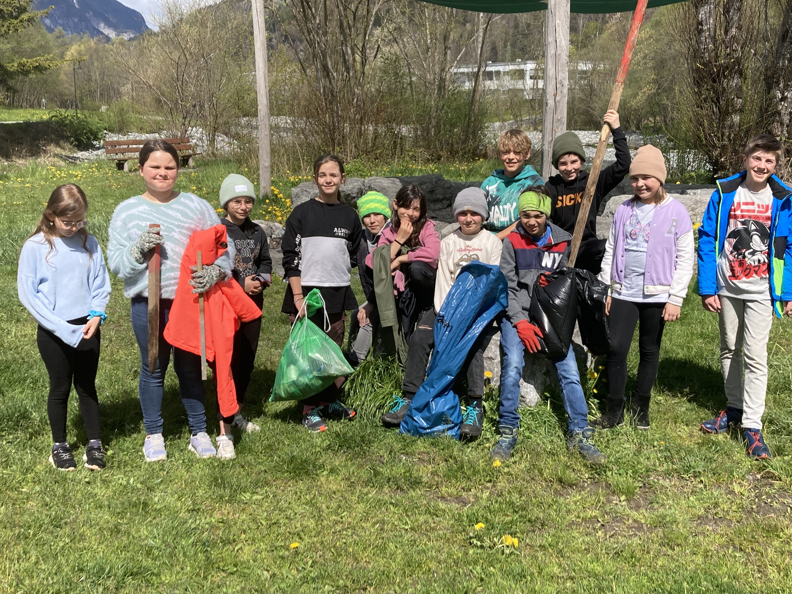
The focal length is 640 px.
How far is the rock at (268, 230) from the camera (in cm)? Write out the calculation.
Edges: (252, 221), (282, 226)
True span ≈ 40.3 cm
Span in pixels = √((282 − 252)² + (226 − 221)²) = 30 px
Distance = focal length × true span / span in pixels = 640 × 40.3 / 30 = 859.7 cm
